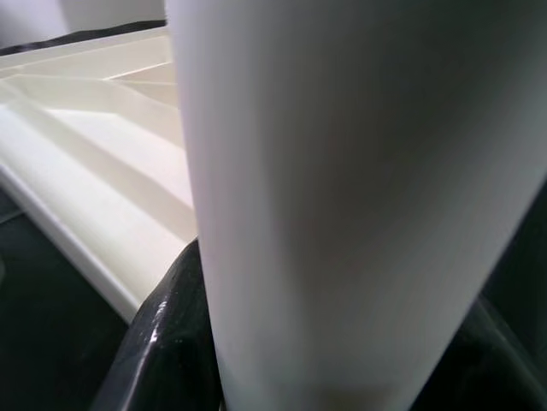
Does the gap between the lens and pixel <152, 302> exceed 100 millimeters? No.
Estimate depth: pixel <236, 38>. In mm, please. 46
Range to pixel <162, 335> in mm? 55
